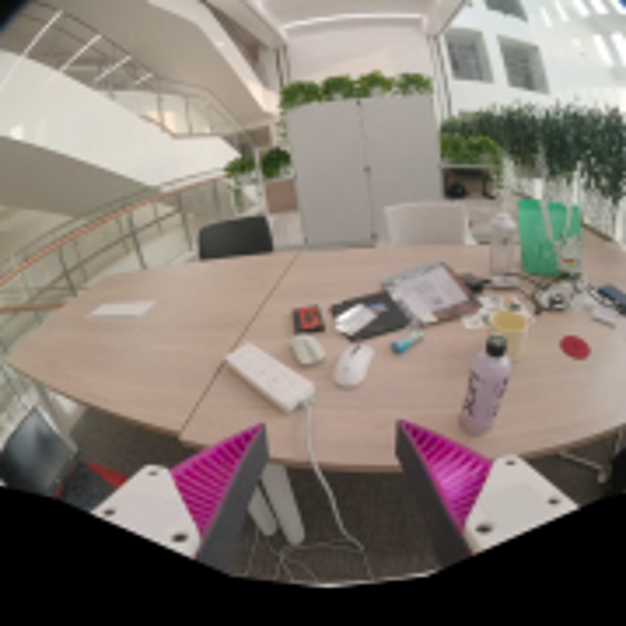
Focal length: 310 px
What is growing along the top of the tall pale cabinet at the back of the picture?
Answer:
Leafy green plants
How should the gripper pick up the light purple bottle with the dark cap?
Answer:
Grip it firmly around the middle of its body and keep it upright while lifting.
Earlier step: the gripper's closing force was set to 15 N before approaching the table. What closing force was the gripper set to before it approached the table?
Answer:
The gripper's closing force was set to 15 N.
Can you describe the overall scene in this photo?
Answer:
A gripper with two pink-lined fingers faces a light wooden table scattered with everyday items such as bottles, papers and small electronics. Behind the table are chairs, a pale cabinet topped with green plants, and a bright, modern interior with railings and a staircase-like structure.
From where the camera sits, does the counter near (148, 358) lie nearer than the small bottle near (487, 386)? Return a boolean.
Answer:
False
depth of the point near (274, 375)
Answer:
I'd say 60.7 cm.
